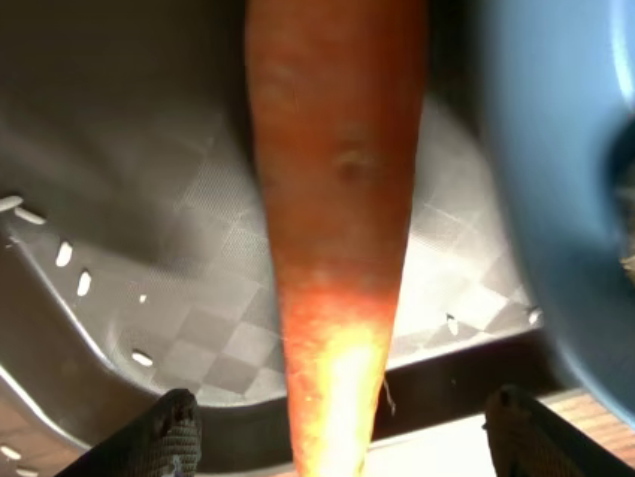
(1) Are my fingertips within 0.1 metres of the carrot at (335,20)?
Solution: Yes
